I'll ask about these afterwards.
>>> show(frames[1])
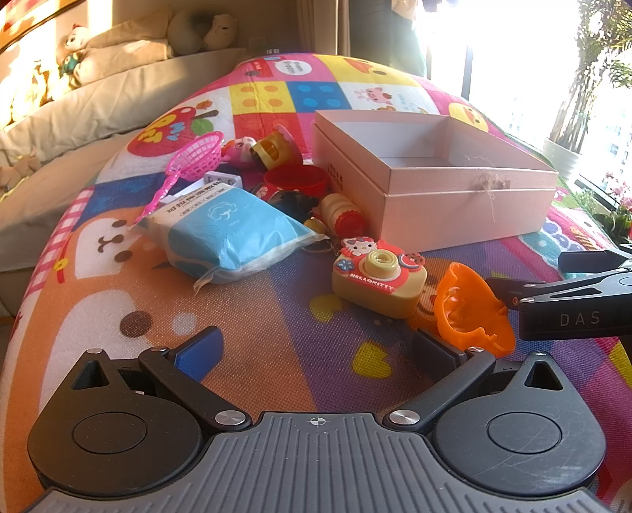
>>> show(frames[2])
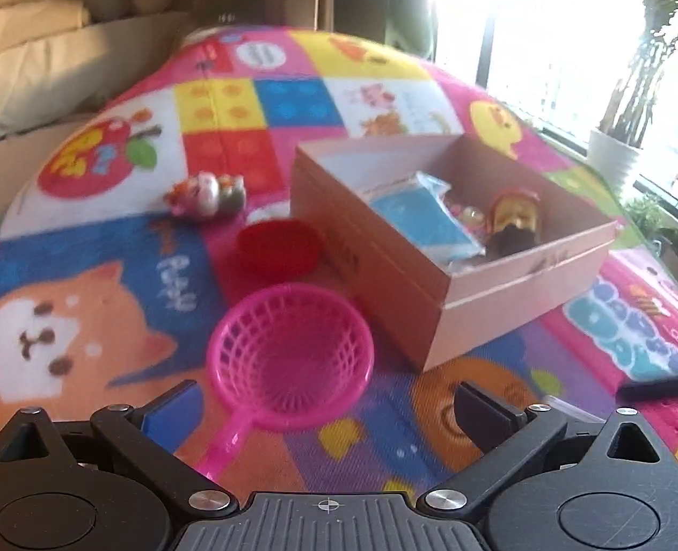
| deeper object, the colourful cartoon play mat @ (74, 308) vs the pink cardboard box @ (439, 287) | The colourful cartoon play mat |
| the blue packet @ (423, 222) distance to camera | 0.261 m |
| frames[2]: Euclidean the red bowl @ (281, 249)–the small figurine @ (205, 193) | 0.087 m |
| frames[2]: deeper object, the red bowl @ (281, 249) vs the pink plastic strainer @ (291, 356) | The red bowl |
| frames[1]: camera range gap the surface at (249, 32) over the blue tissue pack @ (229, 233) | 0.795 m |
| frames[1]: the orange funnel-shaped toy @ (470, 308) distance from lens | 0.151 m |
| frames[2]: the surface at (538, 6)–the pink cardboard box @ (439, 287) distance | 2.689 m |
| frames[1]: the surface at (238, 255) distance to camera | 0.155 m |
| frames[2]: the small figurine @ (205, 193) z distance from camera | 0.311 m |
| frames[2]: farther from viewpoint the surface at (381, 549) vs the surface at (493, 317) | The surface at (493, 317) |
